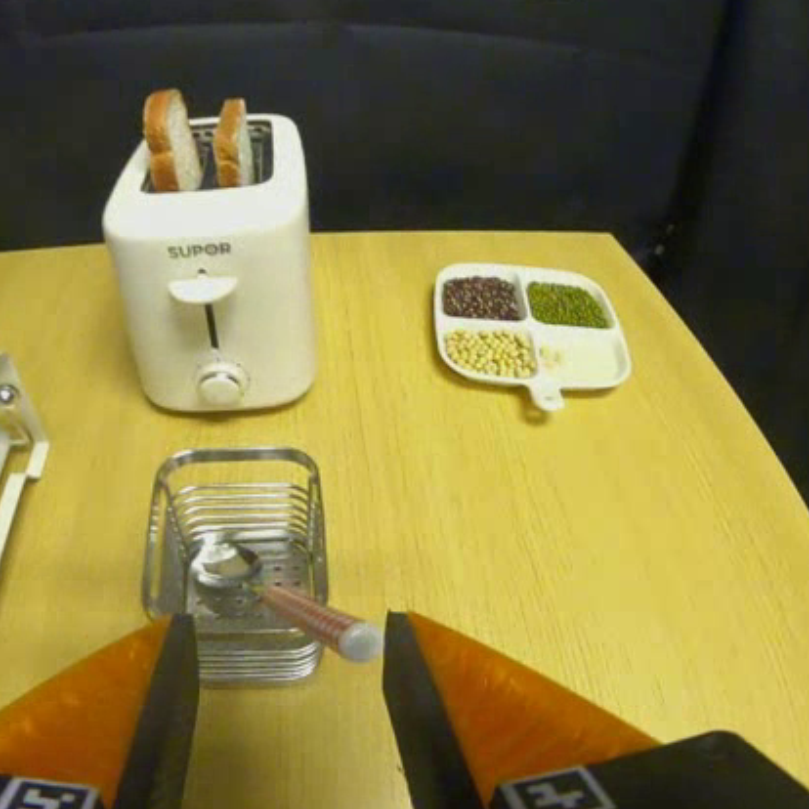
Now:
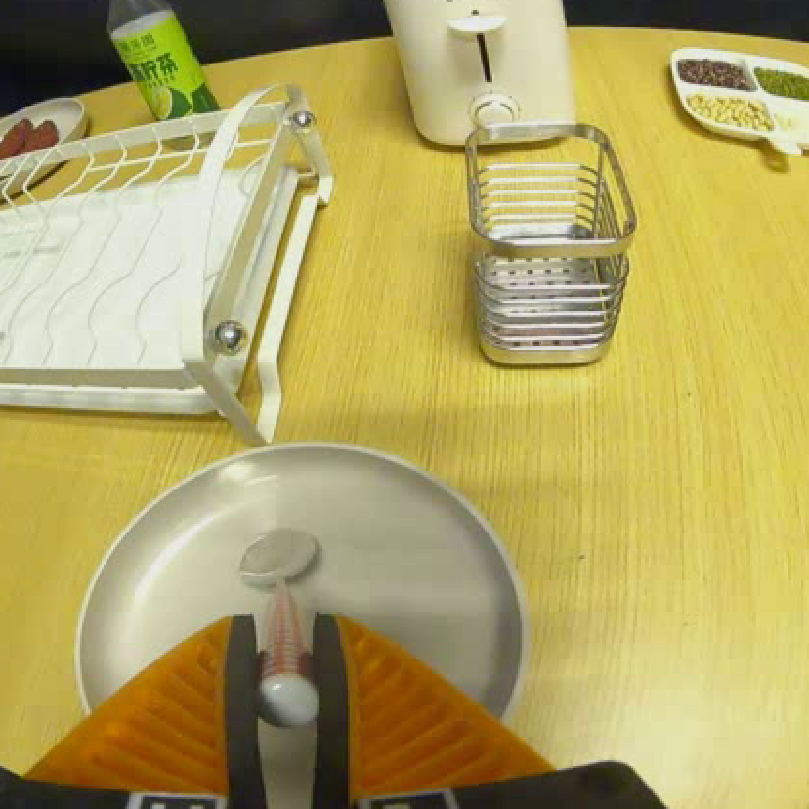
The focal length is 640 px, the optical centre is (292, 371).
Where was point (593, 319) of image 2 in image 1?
[293, 653]
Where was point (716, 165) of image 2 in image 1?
[466, 423]
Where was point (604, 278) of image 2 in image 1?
[299, 622]
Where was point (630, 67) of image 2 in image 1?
[391, 291]
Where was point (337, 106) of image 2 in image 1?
[65, 347]
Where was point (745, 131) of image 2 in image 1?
[504, 379]
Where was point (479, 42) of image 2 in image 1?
[205, 308]
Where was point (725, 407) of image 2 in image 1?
hidden
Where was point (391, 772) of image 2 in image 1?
on the gripper
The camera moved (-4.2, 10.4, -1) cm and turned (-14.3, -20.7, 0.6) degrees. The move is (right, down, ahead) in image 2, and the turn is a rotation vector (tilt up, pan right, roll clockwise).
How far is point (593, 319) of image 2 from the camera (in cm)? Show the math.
Same point in image 1: (293, 653)
Lens distortion: too large to triangulate
Depth by eye ≈ 26.7 cm
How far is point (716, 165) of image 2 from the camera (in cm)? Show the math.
Same point in image 1: (466, 423)
Lens distortion: too large to triangulate
Depth by eye ≈ 34.9 cm
